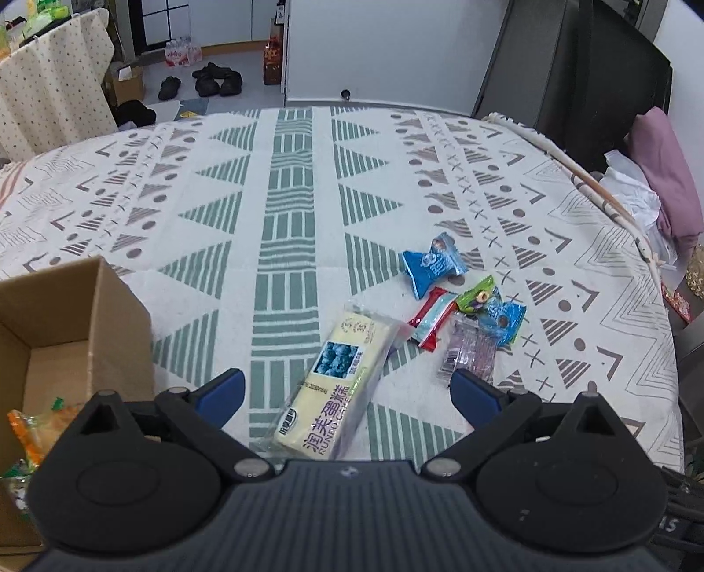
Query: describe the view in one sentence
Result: A gripper with two blue-tipped fingers faces a table with a patterned cloth, where a long pale yellow pack and several small colourful packets lie near an open box.
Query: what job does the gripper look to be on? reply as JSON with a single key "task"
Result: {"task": "picking up wrapped snacks from the table, probably to put in the box"}
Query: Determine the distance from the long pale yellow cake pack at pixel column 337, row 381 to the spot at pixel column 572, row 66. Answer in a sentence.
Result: My estimate is 0.657 m.
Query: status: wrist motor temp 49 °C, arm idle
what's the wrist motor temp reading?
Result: 49 °C
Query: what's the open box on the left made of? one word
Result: Cardboard
